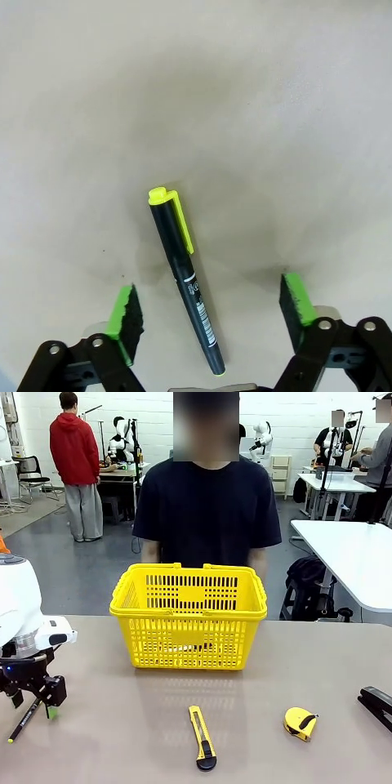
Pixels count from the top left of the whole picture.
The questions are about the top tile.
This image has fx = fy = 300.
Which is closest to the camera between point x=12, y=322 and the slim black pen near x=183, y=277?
The slim black pen near x=183, y=277
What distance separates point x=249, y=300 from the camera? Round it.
16 centimeters
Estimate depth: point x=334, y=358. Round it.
9 centimeters
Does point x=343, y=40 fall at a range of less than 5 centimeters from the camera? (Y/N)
N
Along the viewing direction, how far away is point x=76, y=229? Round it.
15 centimeters
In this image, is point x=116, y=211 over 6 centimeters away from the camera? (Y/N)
Y
